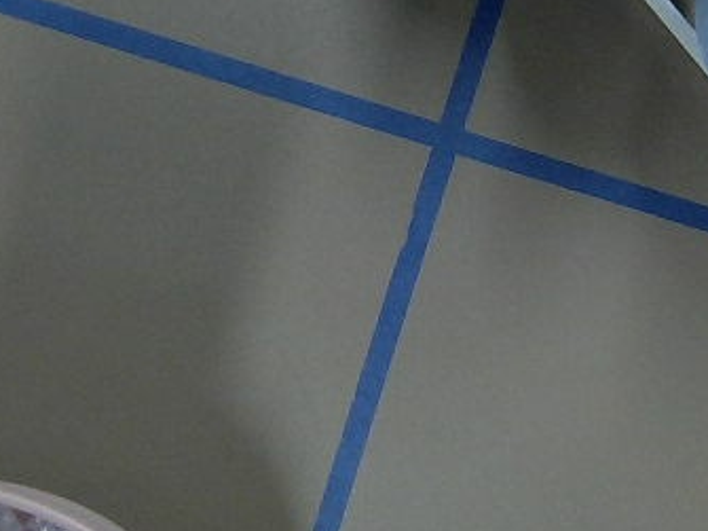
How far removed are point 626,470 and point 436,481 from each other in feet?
0.250

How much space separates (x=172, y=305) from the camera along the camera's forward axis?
38.4 cm

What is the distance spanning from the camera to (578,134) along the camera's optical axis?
0.385m

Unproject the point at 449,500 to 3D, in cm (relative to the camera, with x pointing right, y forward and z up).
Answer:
(3.8, 38.5, -9.3)

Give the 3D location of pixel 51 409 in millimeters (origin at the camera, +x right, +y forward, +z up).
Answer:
(-117, 383, -56)

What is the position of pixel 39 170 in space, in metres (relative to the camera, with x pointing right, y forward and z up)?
(-0.121, 0.383, 0.037)

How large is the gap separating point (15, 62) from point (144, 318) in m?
0.110

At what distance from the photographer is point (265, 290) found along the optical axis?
384 mm

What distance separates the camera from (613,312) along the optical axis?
1.262ft

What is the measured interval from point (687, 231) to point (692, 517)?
114 mm

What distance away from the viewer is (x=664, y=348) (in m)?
0.385

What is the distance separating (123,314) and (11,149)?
0.251 ft

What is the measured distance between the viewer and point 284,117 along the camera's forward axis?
38.4 cm

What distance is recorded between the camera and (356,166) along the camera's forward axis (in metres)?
0.384

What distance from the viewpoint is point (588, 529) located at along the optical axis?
0.385 metres

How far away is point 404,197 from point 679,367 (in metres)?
0.129

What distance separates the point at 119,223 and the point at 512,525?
195 millimetres

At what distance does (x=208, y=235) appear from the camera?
384 mm
